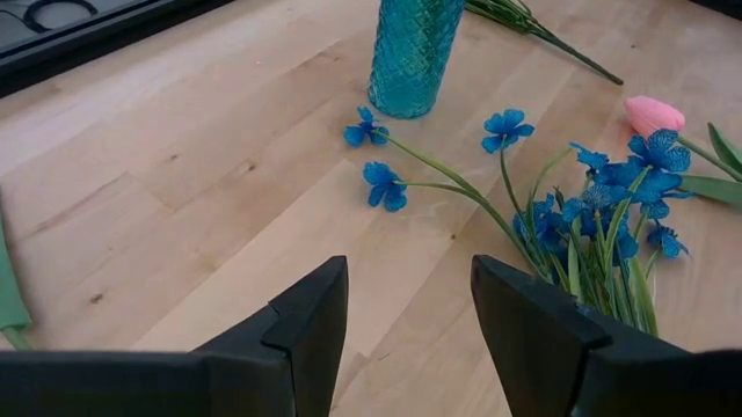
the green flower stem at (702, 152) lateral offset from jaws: 25.7 cm right.
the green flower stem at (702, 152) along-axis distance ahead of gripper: 20.7 cm.
